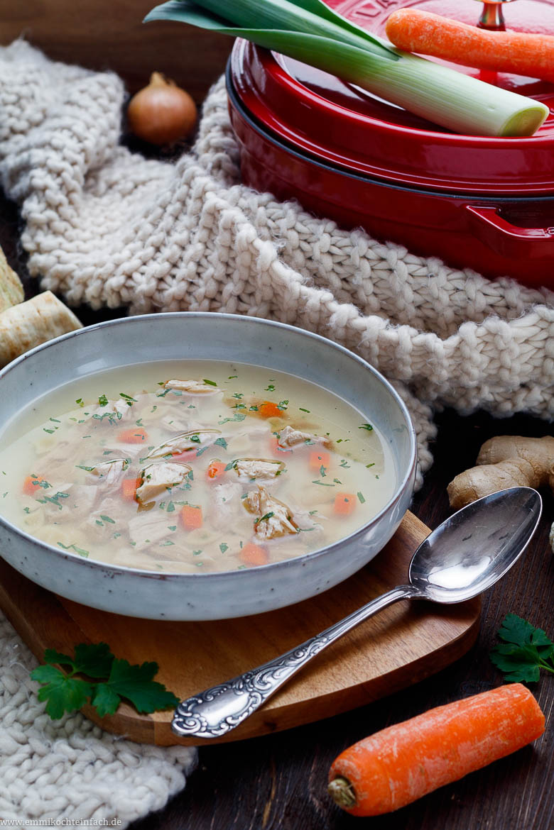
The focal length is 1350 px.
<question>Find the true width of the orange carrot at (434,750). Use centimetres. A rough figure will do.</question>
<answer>3 centimetres</answer>
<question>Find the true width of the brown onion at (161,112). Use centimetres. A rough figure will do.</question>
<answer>5 centimetres</answer>
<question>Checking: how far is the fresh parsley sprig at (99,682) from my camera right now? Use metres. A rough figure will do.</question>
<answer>0.56 metres</answer>
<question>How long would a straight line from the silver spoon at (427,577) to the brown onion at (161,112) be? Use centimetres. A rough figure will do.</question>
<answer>47 centimetres</answer>
